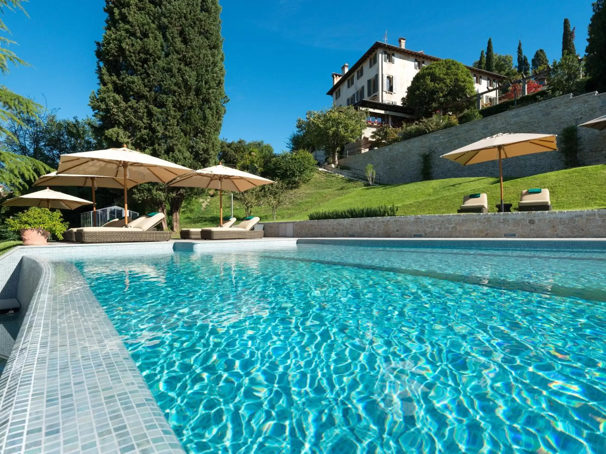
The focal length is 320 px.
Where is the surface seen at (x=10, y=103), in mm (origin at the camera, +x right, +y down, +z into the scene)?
(-9909, -4186, 11471)

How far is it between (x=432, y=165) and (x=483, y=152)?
36.1 ft

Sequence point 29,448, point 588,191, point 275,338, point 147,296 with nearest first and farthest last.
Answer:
point 29,448
point 275,338
point 147,296
point 588,191

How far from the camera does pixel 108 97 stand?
662 inches

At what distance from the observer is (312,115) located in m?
35.4

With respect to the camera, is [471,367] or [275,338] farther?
[275,338]

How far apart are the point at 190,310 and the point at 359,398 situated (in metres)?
2.62

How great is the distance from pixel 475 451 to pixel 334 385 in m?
0.88

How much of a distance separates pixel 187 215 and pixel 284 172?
9.46m

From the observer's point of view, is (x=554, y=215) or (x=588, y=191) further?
(x=588, y=191)

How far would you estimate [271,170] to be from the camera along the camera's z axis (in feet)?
97.1

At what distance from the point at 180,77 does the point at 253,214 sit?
9706mm

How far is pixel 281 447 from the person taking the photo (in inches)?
64.3

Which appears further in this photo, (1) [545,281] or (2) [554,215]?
(2) [554,215]

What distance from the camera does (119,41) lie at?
17052 mm

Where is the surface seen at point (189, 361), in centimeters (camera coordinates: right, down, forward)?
(-89, 106, 260)

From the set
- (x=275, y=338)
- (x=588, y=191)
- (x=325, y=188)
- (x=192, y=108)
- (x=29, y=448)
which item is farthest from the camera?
(x=325, y=188)

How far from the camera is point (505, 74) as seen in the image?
45.3 metres

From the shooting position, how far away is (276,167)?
29.2 metres

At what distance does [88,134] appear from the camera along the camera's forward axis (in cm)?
2800

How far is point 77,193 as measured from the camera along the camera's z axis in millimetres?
21661

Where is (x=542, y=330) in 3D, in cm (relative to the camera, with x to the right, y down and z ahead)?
(221, 95, 289)

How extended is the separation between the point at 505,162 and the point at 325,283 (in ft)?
64.3
